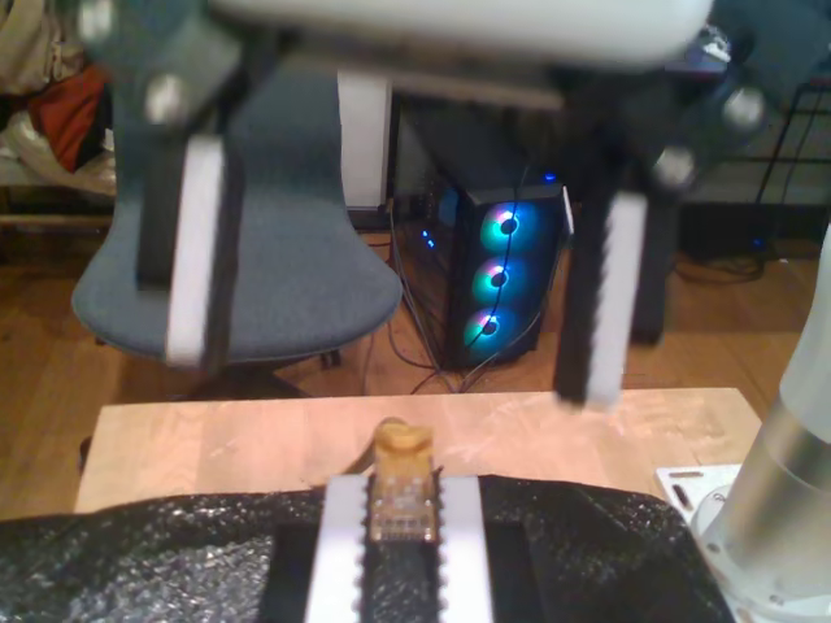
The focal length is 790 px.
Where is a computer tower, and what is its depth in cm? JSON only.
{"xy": [483, 219], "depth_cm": 155.7}
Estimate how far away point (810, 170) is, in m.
2.320
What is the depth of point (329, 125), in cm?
142.5
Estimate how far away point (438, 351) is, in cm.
181.2
